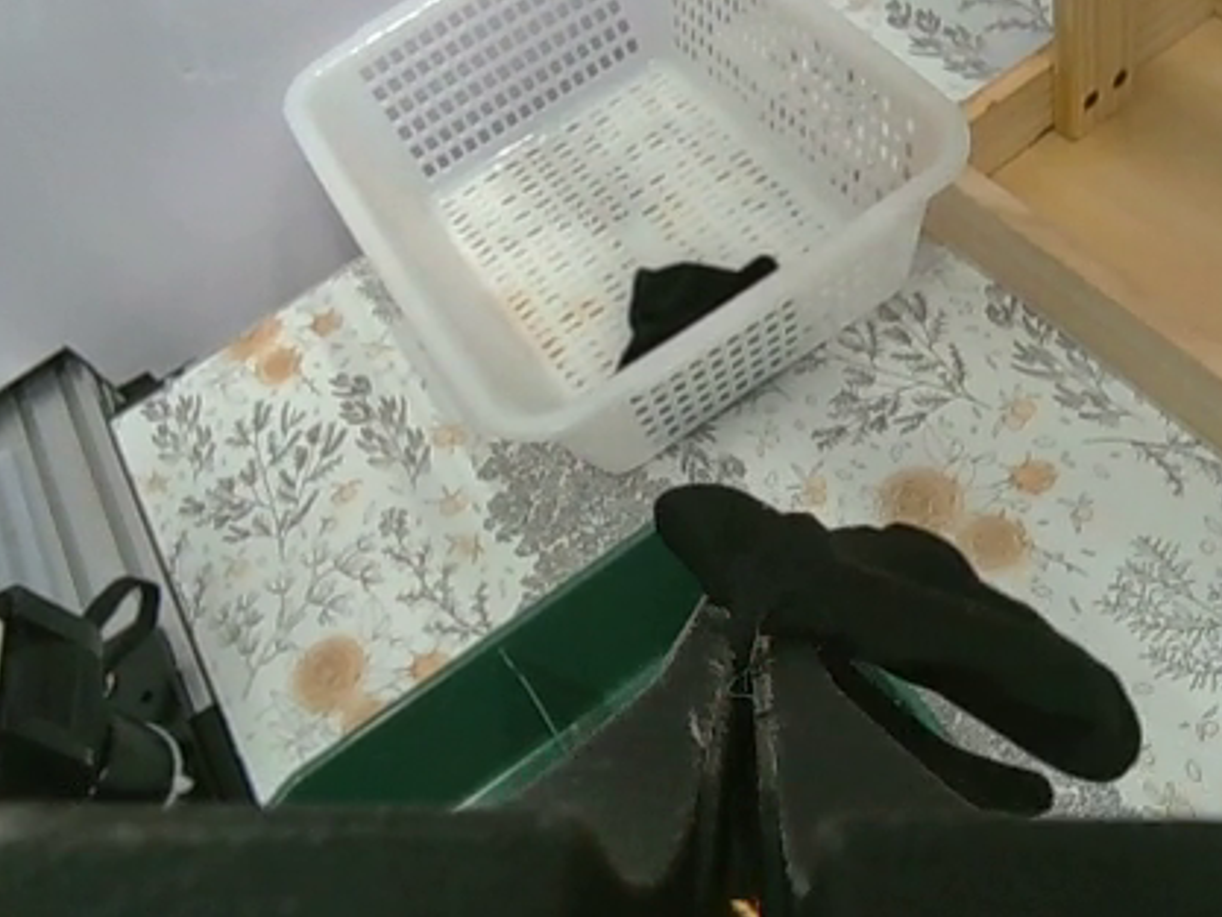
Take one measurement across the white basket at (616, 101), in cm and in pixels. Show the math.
Physical size ≈ 26.5 cm
Edges: (402, 313), (841, 20)
Size in pixels = √((841 − 402)² + (313 − 20)²) = 528 px
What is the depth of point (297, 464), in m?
0.653
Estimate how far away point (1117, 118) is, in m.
0.643
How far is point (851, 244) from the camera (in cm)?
50.6
